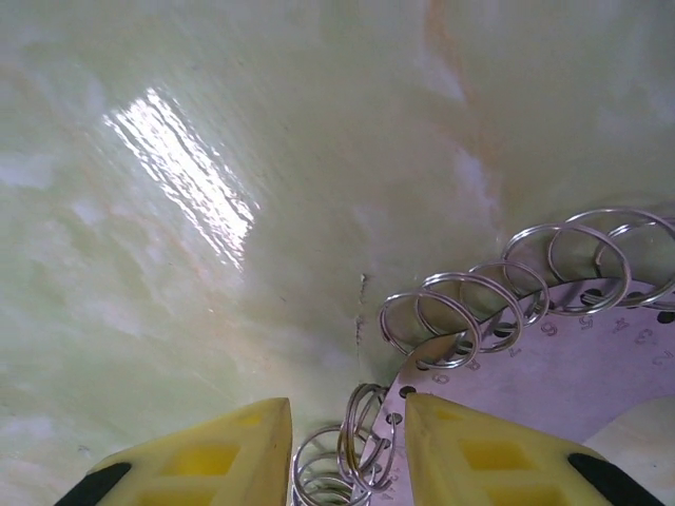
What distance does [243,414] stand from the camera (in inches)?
3.21

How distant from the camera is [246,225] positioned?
87 millimetres

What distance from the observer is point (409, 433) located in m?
0.089

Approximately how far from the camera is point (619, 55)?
6.8 cm

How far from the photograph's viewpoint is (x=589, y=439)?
0.110 meters

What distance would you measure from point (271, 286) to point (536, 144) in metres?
0.062

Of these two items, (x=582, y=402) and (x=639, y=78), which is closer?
(x=639, y=78)

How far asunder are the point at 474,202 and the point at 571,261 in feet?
0.083

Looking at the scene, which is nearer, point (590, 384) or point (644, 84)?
point (644, 84)

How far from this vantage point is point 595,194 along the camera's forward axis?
0.259 ft

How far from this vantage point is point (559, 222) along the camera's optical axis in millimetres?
82

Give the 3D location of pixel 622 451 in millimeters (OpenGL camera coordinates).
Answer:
(78, -54, -112)

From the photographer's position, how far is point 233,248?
9.0 cm

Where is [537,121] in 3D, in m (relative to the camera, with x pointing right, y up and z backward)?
(0.035, 0.024, -0.073)

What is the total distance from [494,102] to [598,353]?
2.57 inches

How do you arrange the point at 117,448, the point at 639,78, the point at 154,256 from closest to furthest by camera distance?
the point at 639,78, the point at 154,256, the point at 117,448

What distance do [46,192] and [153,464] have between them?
62mm

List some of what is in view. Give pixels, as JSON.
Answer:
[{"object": "keyring", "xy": [550, 357]}]
